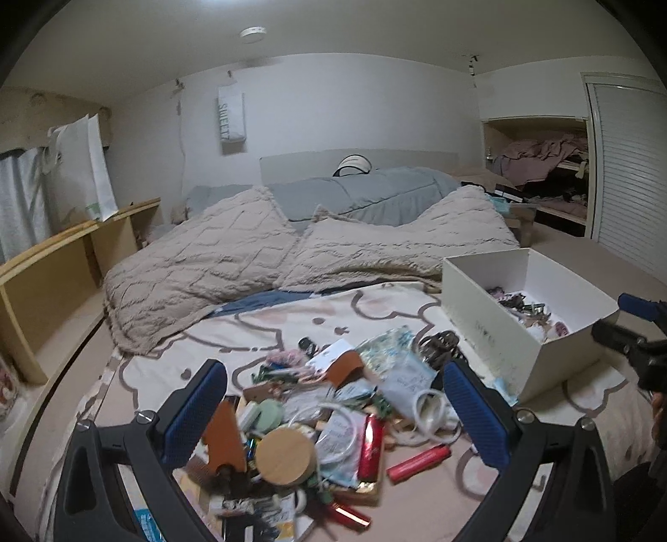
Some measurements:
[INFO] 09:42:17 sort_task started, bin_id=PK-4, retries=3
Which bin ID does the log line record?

The log line records the bin ID as PK-4.

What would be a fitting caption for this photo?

A robot's grippers face a jumbled heap of small household items beside an open white box.

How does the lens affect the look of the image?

It gives a wide, fisheye-like view with curved edges and dark corners.

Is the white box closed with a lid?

No, it's open.

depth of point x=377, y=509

18.3 centimeters.

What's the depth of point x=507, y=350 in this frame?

29.7 centimeters.

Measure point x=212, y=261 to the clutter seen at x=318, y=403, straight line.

52.8 centimeters.

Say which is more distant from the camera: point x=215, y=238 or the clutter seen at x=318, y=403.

Point x=215, y=238.

